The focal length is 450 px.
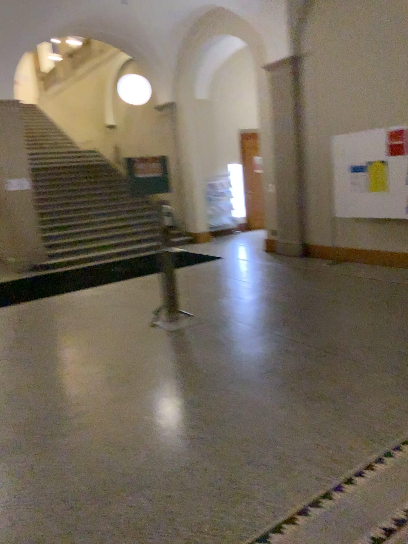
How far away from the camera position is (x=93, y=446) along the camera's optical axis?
8.91 feet

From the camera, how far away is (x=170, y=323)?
4852 millimetres

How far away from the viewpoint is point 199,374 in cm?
360

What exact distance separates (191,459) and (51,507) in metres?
0.75

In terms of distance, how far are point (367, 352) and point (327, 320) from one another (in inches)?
32.3

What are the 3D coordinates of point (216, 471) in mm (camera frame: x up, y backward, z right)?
(-1087, -2379, 72)

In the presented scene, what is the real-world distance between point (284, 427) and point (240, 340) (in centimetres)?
153

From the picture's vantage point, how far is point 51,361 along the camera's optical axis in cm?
413

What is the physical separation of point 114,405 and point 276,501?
144 centimetres

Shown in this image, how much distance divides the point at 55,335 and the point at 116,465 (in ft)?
8.53

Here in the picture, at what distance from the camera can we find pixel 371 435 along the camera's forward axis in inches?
102

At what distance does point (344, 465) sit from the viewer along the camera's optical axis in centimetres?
235

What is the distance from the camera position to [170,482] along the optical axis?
233 centimetres

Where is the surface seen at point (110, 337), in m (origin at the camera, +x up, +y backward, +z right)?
(-0.74, -4.61, -0.95)

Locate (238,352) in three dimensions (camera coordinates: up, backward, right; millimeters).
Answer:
(-759, -3943, 306)

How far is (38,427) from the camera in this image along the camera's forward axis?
3.01 meters

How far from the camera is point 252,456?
248 cm
